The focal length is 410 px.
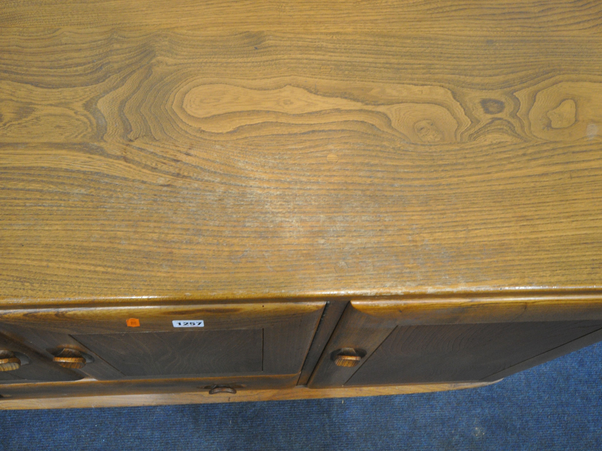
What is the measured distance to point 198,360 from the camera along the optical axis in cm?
58

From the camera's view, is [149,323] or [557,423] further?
[557,423]

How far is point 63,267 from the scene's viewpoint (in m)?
0.38

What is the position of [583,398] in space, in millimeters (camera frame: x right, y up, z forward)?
(652, -401, 951)

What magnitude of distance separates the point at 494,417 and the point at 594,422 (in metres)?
0.23

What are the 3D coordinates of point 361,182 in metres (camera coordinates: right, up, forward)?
(0.06, 0.05, 0.44)

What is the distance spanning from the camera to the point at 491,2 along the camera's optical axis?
21.7 inches

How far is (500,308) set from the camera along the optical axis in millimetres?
402

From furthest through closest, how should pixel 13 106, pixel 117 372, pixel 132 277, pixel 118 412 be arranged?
1. pixel 118 412
2. pixel 117 372
3. pixel 13 106
4. pixel 132 277

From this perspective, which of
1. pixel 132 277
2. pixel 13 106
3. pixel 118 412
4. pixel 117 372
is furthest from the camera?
pixel 118 412

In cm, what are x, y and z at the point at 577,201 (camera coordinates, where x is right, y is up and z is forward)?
(29, 3, 43)

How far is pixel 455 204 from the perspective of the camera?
42 cm

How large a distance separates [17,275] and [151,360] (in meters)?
0.25

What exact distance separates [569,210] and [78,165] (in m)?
0.51

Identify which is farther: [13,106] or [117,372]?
[117,372]

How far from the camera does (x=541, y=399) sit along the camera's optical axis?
95 centimetres

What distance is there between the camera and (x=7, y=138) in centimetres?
45

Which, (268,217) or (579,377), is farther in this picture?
(579,377)

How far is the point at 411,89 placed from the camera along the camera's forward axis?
1.63 ft

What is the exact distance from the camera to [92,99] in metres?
0.48

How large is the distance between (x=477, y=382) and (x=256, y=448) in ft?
1.66

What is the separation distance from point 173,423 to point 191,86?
74cm

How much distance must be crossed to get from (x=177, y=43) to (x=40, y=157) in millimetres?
209
